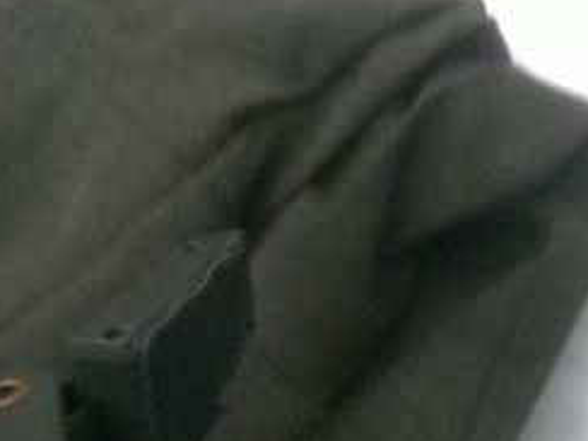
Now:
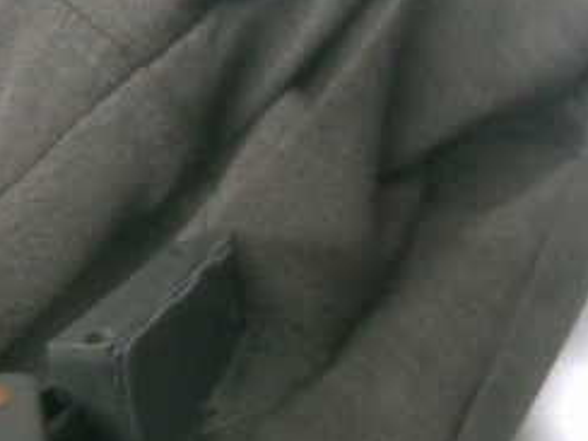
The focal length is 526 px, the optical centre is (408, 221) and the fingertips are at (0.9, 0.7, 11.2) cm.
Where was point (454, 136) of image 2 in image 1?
[444, 229]
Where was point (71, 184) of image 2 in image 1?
[132, 268]
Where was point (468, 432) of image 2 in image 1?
out of view
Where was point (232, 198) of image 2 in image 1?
[258, 276]
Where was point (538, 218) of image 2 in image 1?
[513, 302]
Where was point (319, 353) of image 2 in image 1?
[318, 411]
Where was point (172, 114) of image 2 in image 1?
[215, 212]
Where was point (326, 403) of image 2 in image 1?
out of view
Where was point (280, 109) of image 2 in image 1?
[299, 206]
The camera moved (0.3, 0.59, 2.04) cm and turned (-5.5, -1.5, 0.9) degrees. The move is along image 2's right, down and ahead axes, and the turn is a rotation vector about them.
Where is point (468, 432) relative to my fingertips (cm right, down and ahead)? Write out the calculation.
Same point in image 1: out of view, so can't triangulate
Depth: about 9.6 cm
Right of the camera = (x - centre x) * depth / focal length = (468 - 408) * 9.6 / 526 = 1.1 cm
Down from the camera = (y - centre y) * depth / focal length = (432 - 221) * 9.6 / 526 = 3.9 cm
Offset = (right, down, depth) - fingertips = (1.1, 3.9, 9.6) - (0.9, 0.7, 11.2) = (0.2, 3.2, -1.6) cm
Between the fingers? no
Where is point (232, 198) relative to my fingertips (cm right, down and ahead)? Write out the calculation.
Same point in image 1: (258, 276)
Lens distortion: small
Corrected for the turn = (258, 276) rotated by (5.5, 1.5, -0.9) degrees = (274, 227)
Disparity in x = 274 - 232 = 42 px
Pixels from centre = 274 - 408 = -134 px
Depth = (focal length * move right - pixels from centre * move ahead) / disparity = (526 * 0.3 - (-134) * 2.04) / 42 = (157.8 - (-273.36)) / 42 = 431.16 / 42 = 10.3 cm
Right of the camera = (x - centre x) * depth / focal length = (232 - 408) * 10.3 / 526 = -3.4 cm
Down from the camera = (y - centre y) * depth / focal length = (198 - 221) * 10.3 / 526 = -0.5 cm
Offset = (right, down, depth) - fingertips = (-3.4, -0.5, 10.3) - (0.9, 0.7, 11.2) = (-4.3, -1.2, -0.9) cm
Between the fingers? maybe
